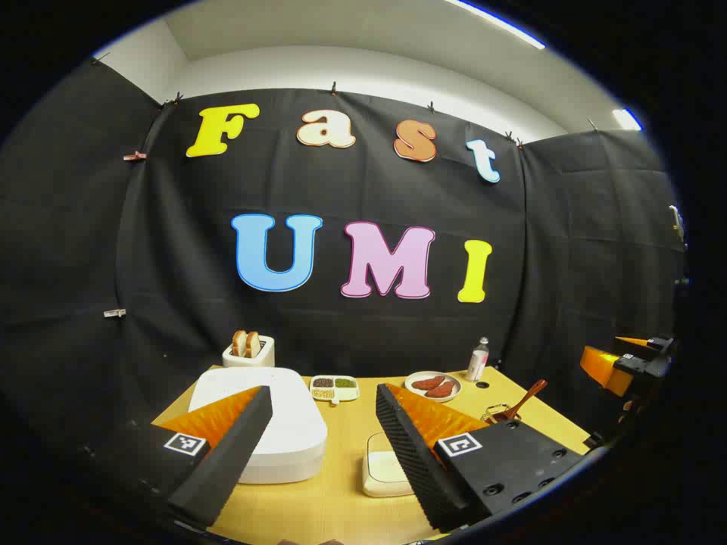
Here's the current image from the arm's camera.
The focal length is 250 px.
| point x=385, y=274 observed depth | 906 mm |
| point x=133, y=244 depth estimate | 616 mm |
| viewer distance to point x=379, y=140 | 912 mm |
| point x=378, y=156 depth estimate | 912 mm |
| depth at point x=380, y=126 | 911 mm |
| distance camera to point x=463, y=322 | 985 mm |
